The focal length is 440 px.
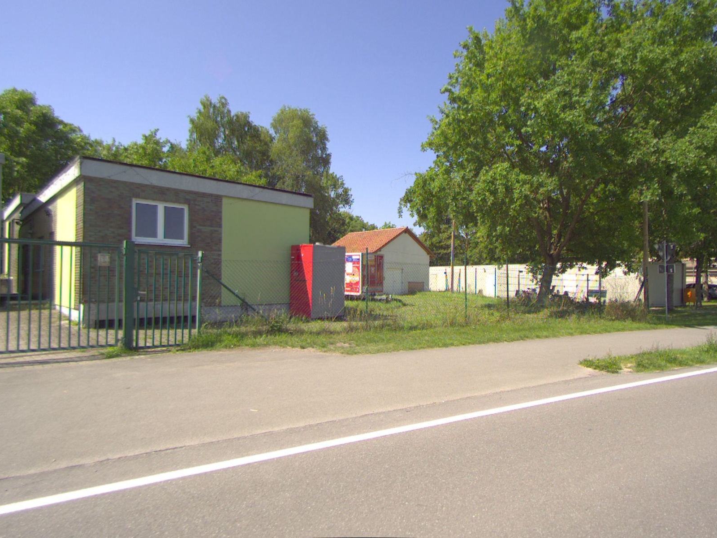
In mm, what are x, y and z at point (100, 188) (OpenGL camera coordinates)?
(-6280, 1882, -10874)

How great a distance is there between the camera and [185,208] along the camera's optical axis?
12.4m

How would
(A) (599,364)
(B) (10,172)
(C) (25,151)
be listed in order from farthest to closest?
(C) (25,151) > (B) (10,172) > (A) (599,364)

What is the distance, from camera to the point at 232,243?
13.2m

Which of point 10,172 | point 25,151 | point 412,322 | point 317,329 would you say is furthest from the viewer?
point 25,151

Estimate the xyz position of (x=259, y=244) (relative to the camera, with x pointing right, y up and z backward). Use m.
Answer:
(-3.08, 0.73, -13.82)

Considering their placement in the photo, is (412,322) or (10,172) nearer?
(412,322)

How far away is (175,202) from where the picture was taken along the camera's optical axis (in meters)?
12.2

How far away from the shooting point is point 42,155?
3685 centimetres

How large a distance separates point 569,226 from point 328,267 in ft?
36.0

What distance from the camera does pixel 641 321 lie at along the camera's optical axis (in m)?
13.8

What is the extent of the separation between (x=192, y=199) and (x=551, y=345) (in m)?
9.84

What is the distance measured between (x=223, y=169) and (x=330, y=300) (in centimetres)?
2470

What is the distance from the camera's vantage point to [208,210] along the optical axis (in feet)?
41.6

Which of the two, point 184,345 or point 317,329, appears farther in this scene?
point 317,329

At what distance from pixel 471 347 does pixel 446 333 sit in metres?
1.50

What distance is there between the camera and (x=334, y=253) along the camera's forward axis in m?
14.1

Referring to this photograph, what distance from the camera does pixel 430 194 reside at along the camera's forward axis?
19866 mm

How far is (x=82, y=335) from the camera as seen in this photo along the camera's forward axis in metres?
9.47

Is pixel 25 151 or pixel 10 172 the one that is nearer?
pixel 10 172

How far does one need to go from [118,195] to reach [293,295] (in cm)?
549

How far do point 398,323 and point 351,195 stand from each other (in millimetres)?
61102

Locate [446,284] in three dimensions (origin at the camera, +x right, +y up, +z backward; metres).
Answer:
(7.38, -1.30, -36.98)
